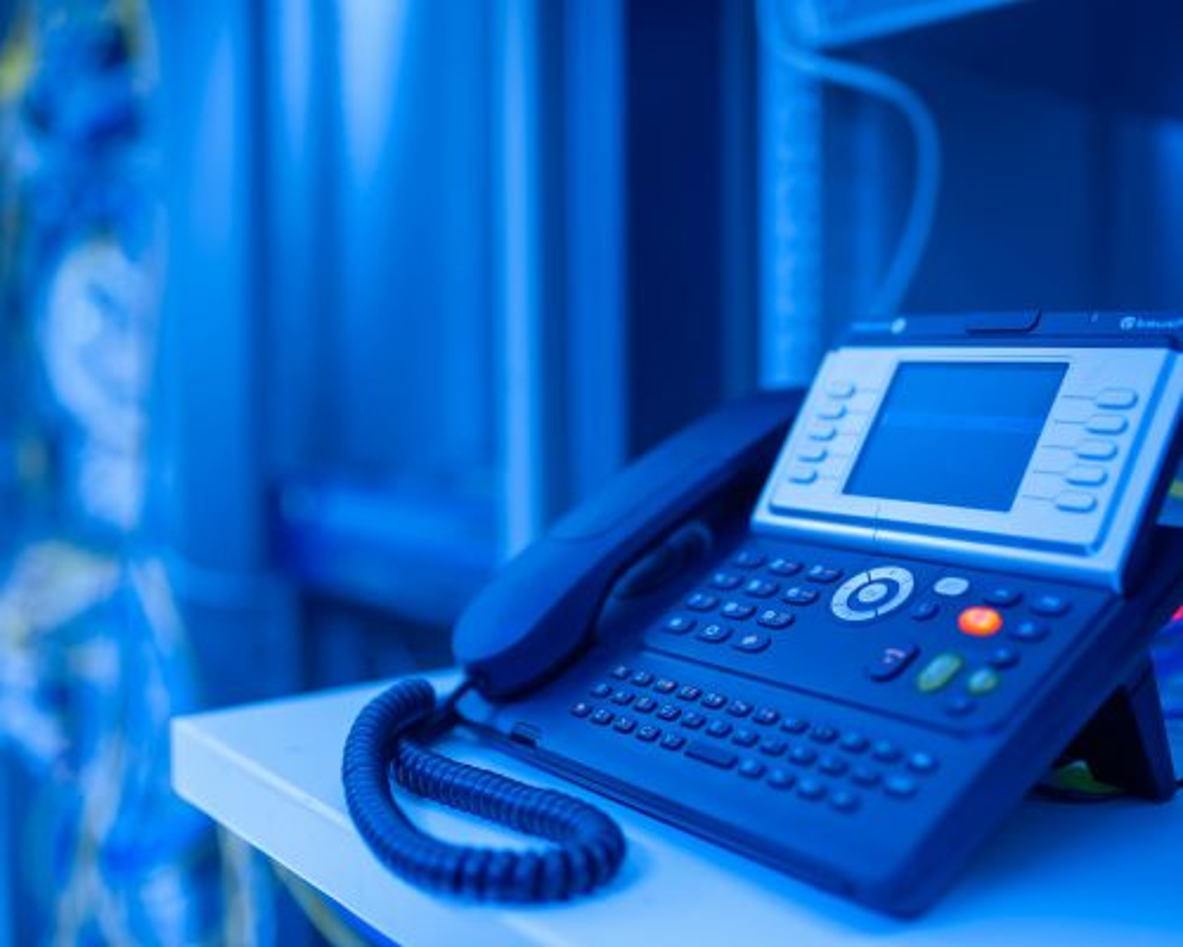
The z-distance from the camera to the lcd display screen is 78 cm.
A gripper closing on the lcd display screen needs an opening of about 6 cm.
The z-distance from the camera to the phone keypad @ 755,742 is 70 cm.
Lengthwise, the round navigation dial comes in at around 3 cm.
From one end to the other, the lcd display screen is roughly 10 cm.
